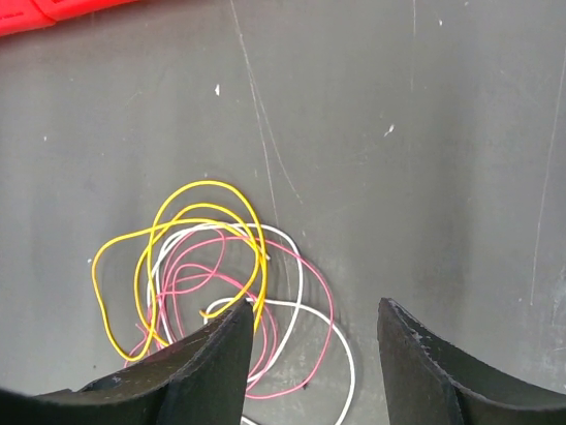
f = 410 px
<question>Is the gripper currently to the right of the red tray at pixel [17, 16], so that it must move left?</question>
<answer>Yes.</answer>
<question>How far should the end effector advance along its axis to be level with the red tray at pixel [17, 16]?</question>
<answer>21.5 cm.</answer>
